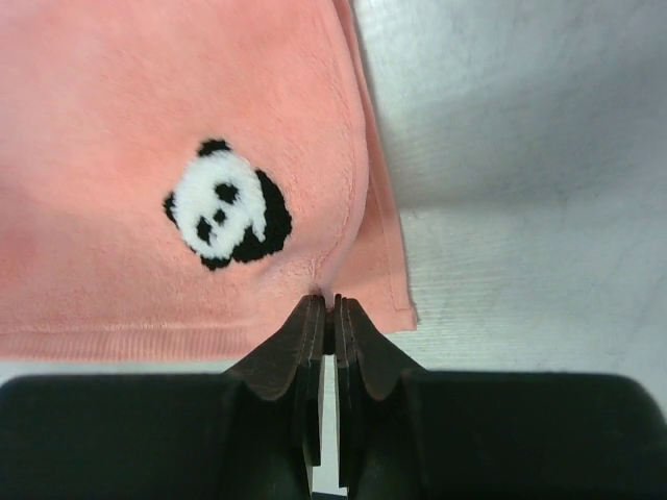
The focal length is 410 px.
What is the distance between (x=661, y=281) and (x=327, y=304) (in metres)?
0.14

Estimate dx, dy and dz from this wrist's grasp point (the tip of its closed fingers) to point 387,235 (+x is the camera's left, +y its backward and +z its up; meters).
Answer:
(-0.029, -0.040, 0.025)

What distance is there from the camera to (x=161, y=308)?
0.23 metres

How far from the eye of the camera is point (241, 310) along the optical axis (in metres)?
0.21

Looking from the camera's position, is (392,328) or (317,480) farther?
(317,480)

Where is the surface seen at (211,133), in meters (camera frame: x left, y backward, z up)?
(0.053, -0.181, 0.051)

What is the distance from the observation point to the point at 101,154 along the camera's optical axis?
0.677 feet

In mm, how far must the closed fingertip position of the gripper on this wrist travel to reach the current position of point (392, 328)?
79

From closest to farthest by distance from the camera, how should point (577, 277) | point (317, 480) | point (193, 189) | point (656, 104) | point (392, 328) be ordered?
point (656, 104) < point (577, 277) < point (193, 189) < point (392, 328) < point (317, 480)

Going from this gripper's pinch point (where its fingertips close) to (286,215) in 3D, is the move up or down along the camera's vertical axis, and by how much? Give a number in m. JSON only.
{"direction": "up", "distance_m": 0.034}

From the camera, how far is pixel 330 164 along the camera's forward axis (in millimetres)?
169

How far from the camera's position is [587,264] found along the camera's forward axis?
16.9cm

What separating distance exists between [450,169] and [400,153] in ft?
0.07

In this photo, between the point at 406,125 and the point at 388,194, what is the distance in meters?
0.03

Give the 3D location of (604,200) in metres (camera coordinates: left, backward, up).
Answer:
(-0.104, -0.154, 0.018)

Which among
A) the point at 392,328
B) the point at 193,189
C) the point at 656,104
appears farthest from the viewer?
the point at 392,328

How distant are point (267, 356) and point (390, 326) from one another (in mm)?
138

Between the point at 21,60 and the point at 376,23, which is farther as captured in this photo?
the point at 21,60

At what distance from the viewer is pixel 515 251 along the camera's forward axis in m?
0.18

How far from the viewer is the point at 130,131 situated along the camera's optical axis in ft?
0.64

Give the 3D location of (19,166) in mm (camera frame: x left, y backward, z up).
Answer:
(173, -225, 46)

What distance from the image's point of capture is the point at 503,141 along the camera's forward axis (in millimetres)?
154

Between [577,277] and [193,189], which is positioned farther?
[193,189]

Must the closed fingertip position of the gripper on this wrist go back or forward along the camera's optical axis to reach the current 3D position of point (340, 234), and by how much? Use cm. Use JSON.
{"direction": "forward", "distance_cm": 2.7}

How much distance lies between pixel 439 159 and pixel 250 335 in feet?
0.42

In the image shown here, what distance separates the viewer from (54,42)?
18.2 cm

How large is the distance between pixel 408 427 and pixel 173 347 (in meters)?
0.22
